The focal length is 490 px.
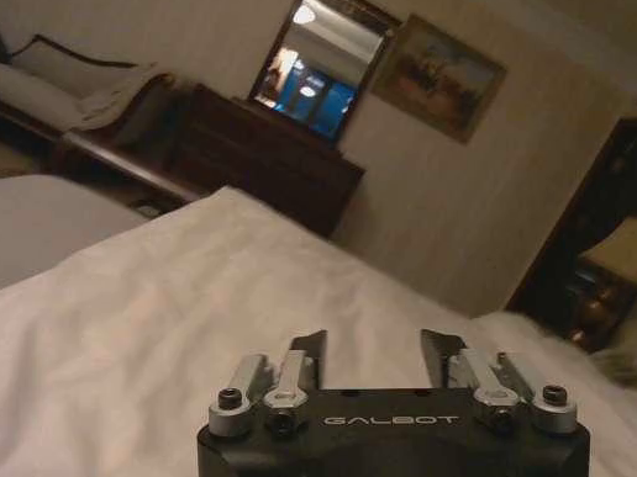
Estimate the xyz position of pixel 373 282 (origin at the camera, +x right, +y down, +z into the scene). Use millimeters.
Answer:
(163, 131, 1432)

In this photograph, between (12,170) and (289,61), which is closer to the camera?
(12,170)

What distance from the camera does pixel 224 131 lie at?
2.96 meters

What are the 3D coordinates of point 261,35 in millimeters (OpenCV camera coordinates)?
(-381, -1367, 3287)

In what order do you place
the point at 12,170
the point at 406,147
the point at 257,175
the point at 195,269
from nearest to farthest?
the point at 195,269, the point at 12,170, the point at 257,175, the point at 406,147

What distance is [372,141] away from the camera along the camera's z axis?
3448 millimetres

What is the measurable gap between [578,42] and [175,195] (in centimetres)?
309.1

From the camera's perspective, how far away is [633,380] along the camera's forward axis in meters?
2.09

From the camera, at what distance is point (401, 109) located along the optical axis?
11.135 ft

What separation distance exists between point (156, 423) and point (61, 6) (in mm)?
3561

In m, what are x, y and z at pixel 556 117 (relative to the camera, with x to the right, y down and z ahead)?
(1.723, -0.877, 3.412)

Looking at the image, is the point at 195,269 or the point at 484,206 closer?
the point at 195,269

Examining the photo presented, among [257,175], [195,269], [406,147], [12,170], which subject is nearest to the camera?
[195,269]

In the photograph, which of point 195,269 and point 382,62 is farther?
point 382,62

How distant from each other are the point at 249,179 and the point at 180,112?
0.66 metres

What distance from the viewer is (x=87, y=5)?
3238 mm

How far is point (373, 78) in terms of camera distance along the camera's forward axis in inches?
131.32

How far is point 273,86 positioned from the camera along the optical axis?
333.3 centimetres

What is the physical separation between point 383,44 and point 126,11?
1.70m

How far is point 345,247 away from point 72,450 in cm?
323.0

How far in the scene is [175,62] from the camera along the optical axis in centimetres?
332.2

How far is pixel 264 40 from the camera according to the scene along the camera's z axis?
3292 mm

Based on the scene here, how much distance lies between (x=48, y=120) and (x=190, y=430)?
8.964ft
